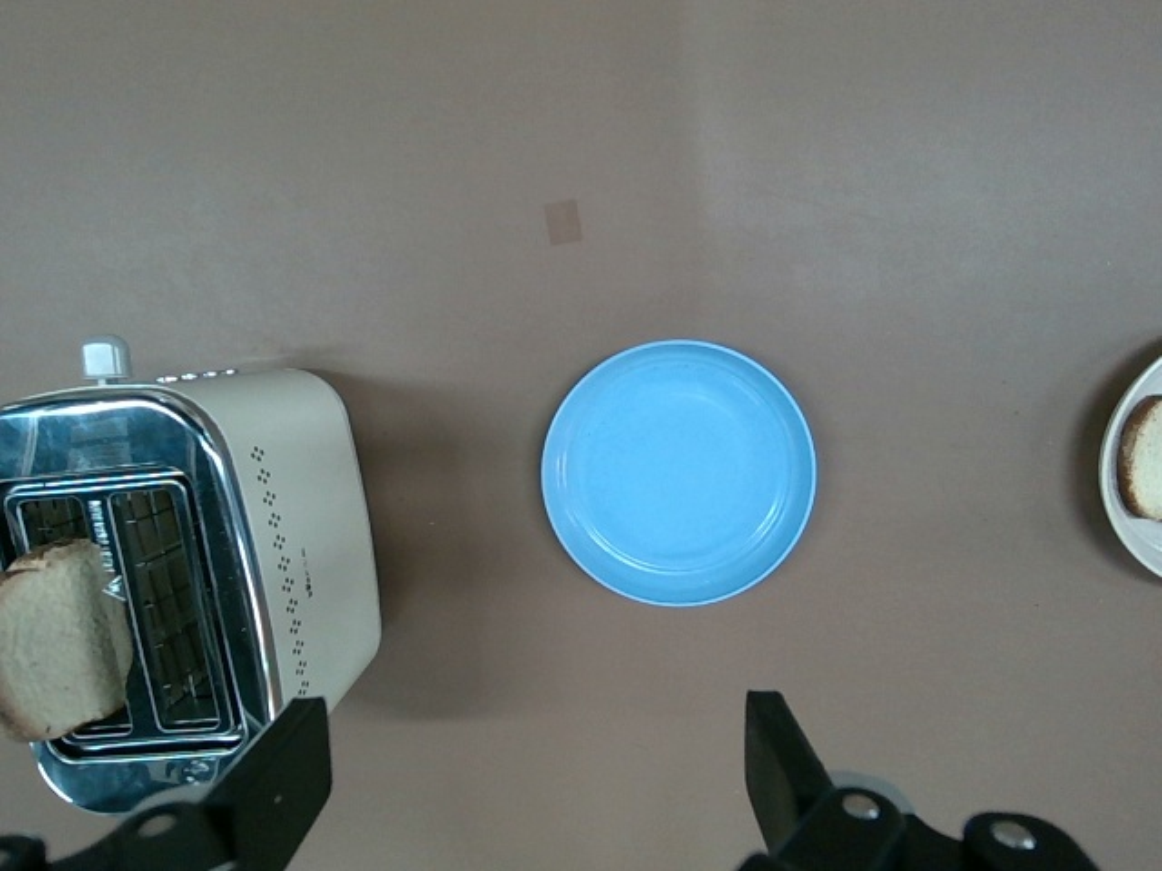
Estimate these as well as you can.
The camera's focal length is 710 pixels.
Operator: In the picture, is moving to the bread slice seen at x=66, y=643 from the centre a move away from or towards the left edge?
Robot: Towards
Operator: If I add a logo on one half, which half makes it overlap the toaster seen at x=211, y=481, left or right?
Robot: Left
Operator: Suppose the wrist-camera picture is spun 180 degrees. Of the toaster seen at x=211, y=481 or the bread slice seen at x=66, y=643, which ends up closer to the image's top?
Robot: The bread slice
Operator: Turning the picture 90 degrees clockwise into portrait, which half would hold the bread slice seen at x=66, y=643, the top or bottom?
Robot: Top
